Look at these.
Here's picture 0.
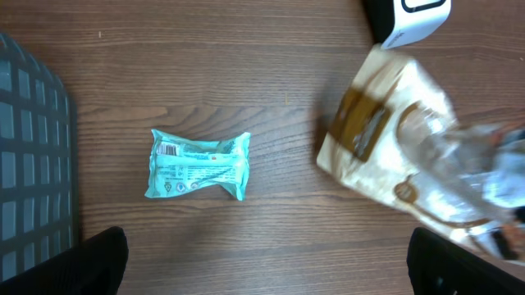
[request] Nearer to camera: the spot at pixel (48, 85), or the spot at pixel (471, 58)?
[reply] Measured from the camera, the closer of the spot at pixel (48, 85) and the spot at pixel (471, 58) is the spot at pixel (48, 85).
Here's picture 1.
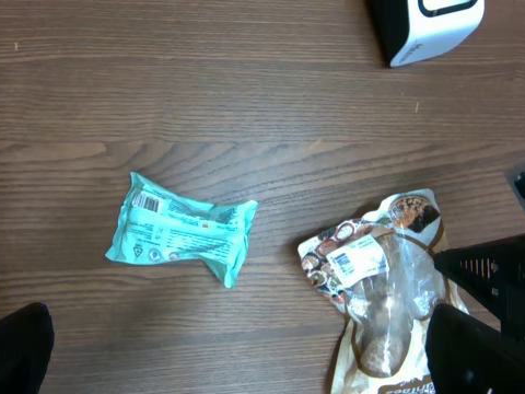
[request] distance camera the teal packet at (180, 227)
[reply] From the lens, the teal packet at (180, 227) is about 321 millimetres away.
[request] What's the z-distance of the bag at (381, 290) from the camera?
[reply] The depth of the bag at (381, 290) is 376 millimetres.
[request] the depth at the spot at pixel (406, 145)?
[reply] The spot at pixel (406, 145) is at a depth of 417 millimetres.
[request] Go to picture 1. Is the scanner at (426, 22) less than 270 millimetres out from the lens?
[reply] No
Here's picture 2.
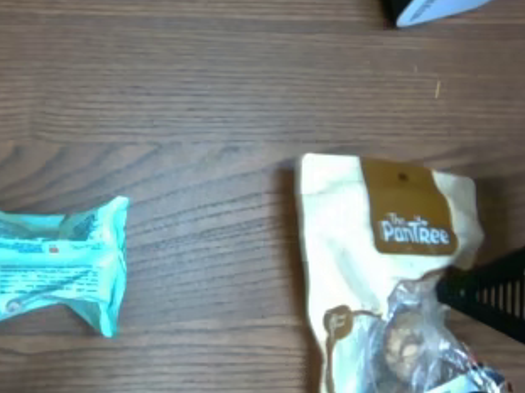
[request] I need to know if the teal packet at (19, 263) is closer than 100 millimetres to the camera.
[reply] No
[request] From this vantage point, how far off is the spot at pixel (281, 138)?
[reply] The camera's distance to the spot at pixel (281, 138) comes out to 398 millimetres.
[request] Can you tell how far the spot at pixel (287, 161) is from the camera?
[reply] Measured from the camera, the spot at pixel (287, 161) is 397 millimetres away.
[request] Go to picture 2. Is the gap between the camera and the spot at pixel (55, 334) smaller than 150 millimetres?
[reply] No
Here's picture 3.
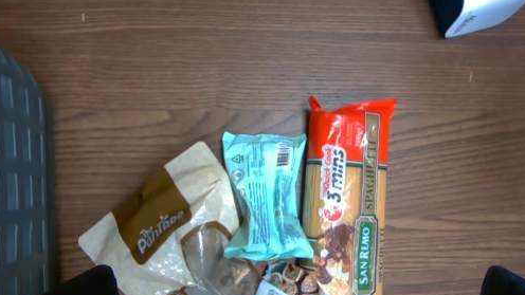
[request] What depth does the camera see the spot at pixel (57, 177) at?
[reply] From where the picture was taken, the spot at pixel (57, 177) is about 349 millimetres away.
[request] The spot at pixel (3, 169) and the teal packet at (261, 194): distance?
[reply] In the real scene, the spot at pixel (3, 169) and the teal packet at (261, 194) are separated by 196 millimetres, point to point.
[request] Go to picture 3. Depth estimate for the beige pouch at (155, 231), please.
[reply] The range from the camera to the beige pouch at (155, 231) is 318 millimetres.
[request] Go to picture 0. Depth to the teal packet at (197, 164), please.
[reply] The z-distance from the camera to the teal packet at (197, 164) is 320 millimetres.
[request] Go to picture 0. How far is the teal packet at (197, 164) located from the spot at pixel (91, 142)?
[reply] Measured point to point, the teal packet at (197, 164) and the spot at pixel (91, 142) are 140 millimetres apart.
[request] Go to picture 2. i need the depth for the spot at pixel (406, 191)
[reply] The distance from the camera to the spot at pixel (406, 191) is 408 millimetres.
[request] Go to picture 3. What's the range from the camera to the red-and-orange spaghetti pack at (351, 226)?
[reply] The red-and-orange spaghetti pack at (351, 226) lies at roughly 325 millimetres from the camera.
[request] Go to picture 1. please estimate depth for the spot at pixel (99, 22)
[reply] From where the picture was taken, the spot at pixel (99, 22) is about 348 millimetres away.
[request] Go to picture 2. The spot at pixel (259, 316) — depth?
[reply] The spot at pixel (259, 316) lies at roughly 375 millimetres from the camera.
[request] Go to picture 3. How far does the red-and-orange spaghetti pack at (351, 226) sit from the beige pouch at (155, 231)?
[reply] In the real scene, the beige pouch at (155, 231) and the red-and-orange spaghetti pack at (351, 226) are separated by 183 millimetres, point to point.
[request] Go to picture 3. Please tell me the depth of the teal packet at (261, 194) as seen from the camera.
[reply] The z-distance from the camera to the teal packet at (261, 194) is 330 millimetres.
